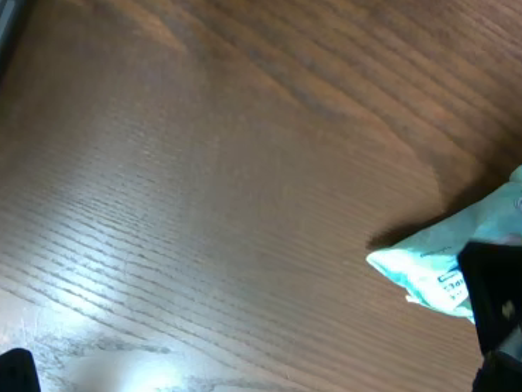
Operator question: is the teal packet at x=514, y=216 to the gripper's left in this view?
Nope
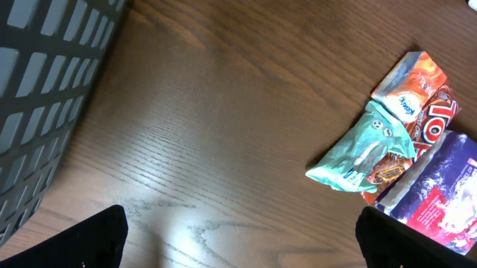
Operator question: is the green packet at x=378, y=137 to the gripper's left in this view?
Nope
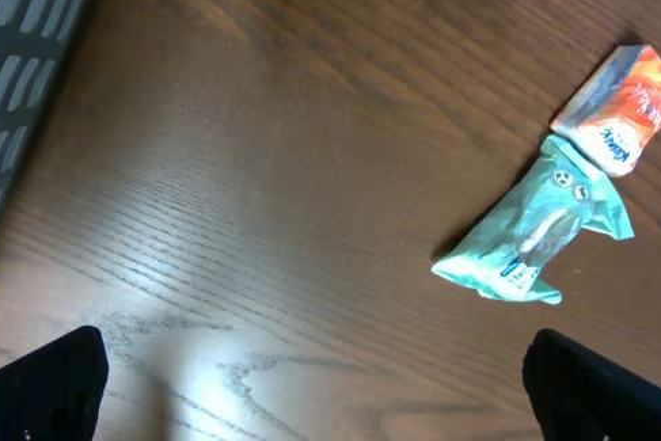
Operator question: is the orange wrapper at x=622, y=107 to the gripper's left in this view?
Nope
